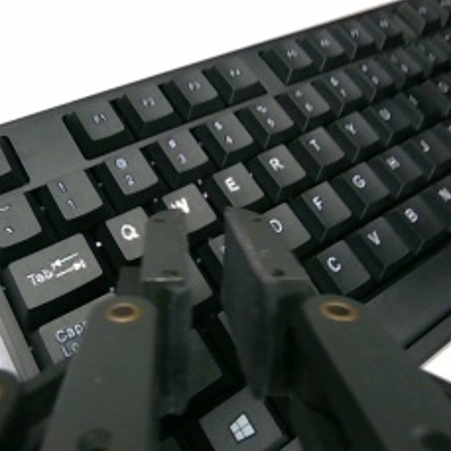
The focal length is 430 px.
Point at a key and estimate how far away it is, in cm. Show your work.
Pixel: (54, 278)
Edge pixels: (10, 301), (96, 262)
Size in the image = √((96 − 10)² + (301 − 262)²) = 94 px
Physical size ≈ 2.5 cm
Depth = focal length × physical size ÷ size in the image = 430 × 2.5 ÷ 94 = 11.4 cm
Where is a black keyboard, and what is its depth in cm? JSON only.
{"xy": [385, 128], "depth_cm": 16.3}
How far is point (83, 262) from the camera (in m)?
0.117
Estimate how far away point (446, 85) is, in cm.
18.1
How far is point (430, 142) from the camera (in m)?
0.162
